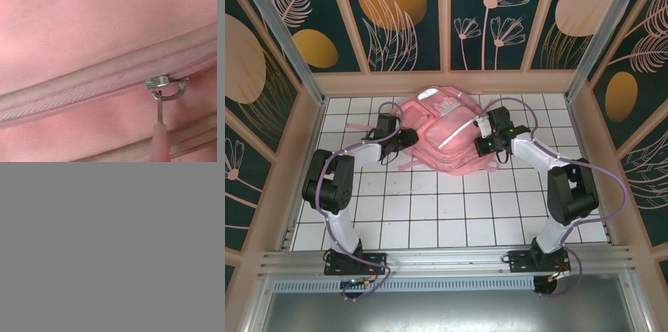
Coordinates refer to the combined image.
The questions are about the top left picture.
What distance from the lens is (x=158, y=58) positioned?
0.358 ft

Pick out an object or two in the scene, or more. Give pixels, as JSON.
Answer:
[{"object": "metal slider", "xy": [167, 85]}]

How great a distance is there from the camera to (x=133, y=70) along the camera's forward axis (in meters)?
0.111

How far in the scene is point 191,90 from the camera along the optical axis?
11.3cm

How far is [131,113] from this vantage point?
11.7 cm

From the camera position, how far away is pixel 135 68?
0.111 metres
